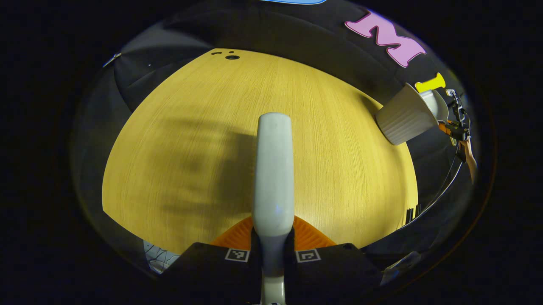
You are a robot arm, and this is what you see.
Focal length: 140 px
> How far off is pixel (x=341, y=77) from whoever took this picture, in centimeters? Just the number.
50
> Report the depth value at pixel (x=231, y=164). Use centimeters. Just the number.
22
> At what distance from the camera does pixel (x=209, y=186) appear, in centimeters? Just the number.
20
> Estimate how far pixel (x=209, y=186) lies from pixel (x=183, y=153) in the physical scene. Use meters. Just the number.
0.08
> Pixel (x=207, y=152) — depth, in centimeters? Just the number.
22
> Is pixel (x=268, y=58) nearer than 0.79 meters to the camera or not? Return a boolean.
True
